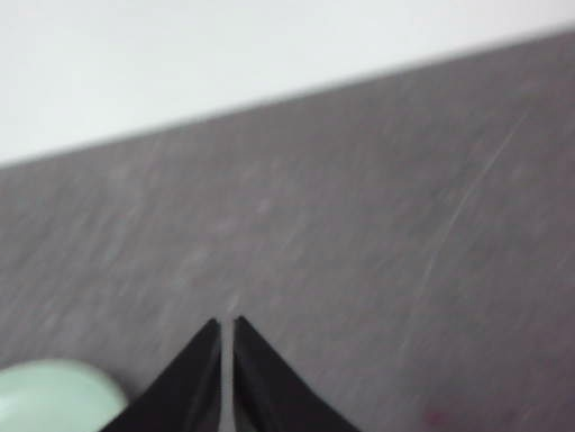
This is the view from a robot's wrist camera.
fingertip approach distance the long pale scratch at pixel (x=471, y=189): 31cm
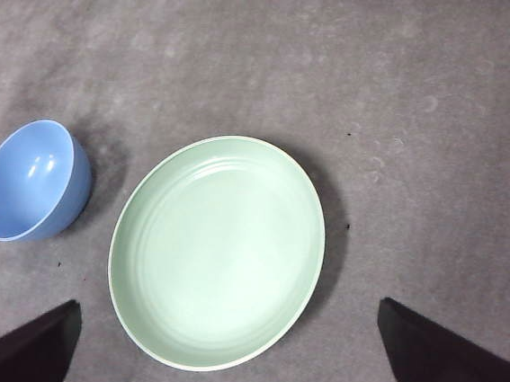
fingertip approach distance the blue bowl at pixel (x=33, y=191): 34cm
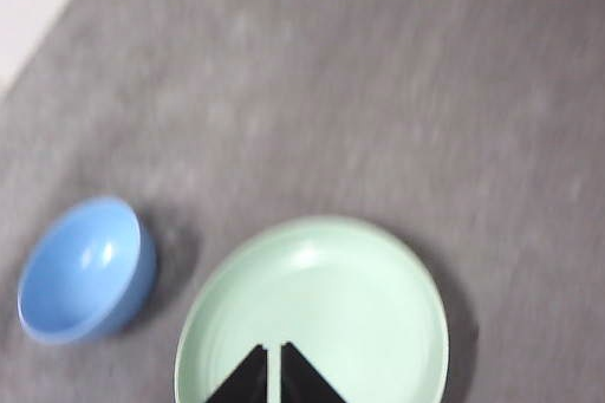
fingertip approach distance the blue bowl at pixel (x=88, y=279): 36cm
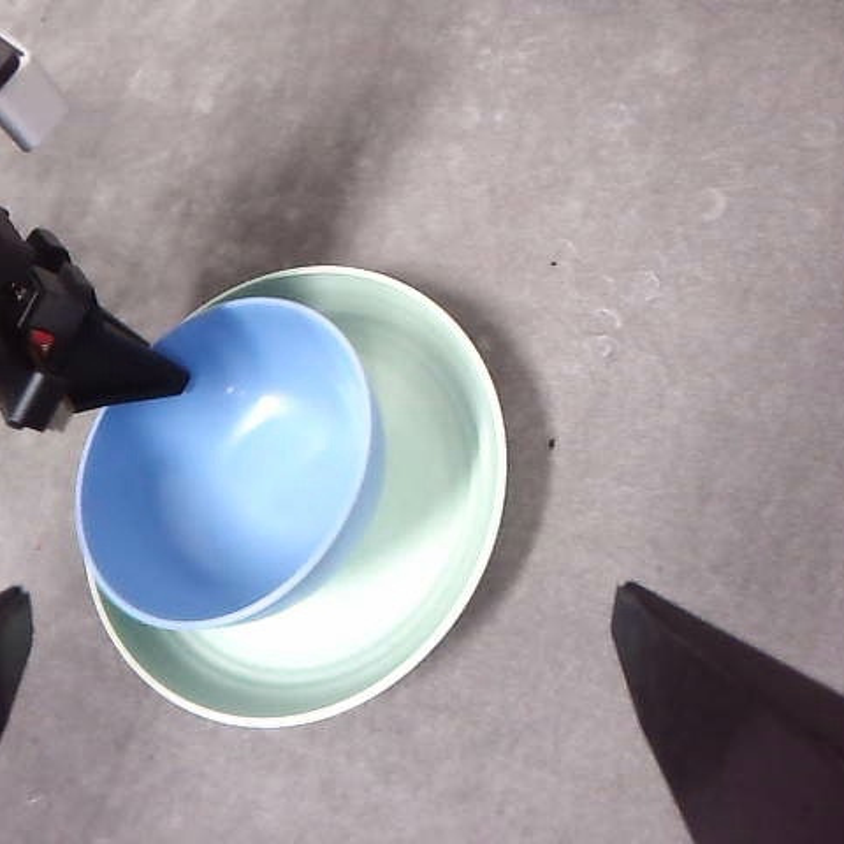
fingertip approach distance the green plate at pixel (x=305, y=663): 17cm
